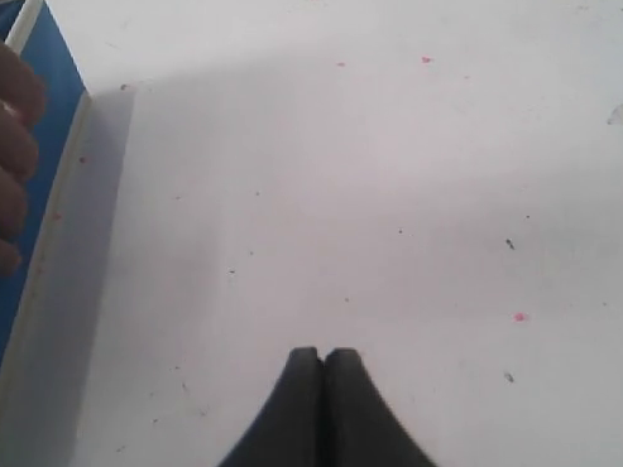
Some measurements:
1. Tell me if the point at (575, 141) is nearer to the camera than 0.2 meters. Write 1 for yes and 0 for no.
0
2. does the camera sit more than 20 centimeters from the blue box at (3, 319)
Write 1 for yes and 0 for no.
1
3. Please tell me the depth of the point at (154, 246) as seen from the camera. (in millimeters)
336 millimeters
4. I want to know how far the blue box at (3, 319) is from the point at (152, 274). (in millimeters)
71 millimeters
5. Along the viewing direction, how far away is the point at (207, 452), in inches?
9.8 inches
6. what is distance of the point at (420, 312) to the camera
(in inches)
11.0 inches
